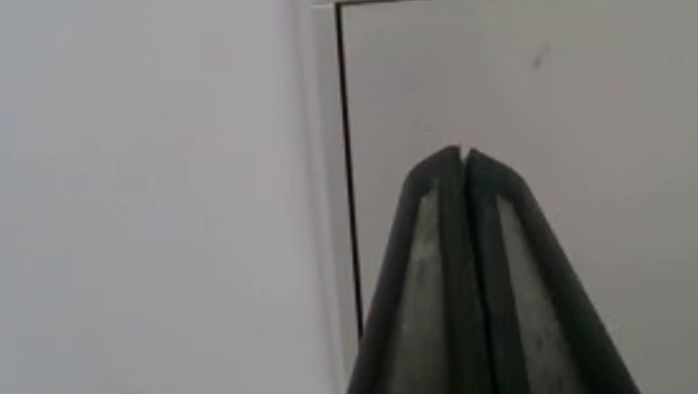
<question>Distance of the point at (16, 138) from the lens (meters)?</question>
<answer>0.700 m or so.</answer>
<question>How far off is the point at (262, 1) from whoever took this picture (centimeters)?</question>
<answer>It's 65.4 cm away.</answer>
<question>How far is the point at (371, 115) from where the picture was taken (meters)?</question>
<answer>0.373 m or so.</answer>
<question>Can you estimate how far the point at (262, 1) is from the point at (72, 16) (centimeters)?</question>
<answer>It's about 14.6 cm.</answer>
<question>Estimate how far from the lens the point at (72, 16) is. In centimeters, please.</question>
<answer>About 64.8 cm from the camera.</answer>
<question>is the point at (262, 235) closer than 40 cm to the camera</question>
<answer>nope</answer>
